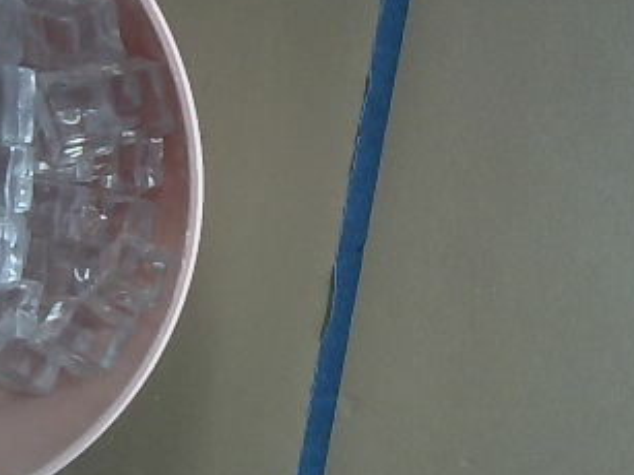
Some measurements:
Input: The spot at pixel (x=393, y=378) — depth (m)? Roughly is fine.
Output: 0.36m
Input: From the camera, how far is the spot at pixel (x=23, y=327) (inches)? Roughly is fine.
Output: 12in
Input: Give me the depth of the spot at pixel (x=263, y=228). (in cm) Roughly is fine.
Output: 36cm
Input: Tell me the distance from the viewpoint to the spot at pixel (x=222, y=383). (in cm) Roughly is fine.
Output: 36cm
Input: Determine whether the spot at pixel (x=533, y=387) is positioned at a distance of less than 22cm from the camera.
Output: no
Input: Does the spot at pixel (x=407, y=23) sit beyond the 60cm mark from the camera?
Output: no
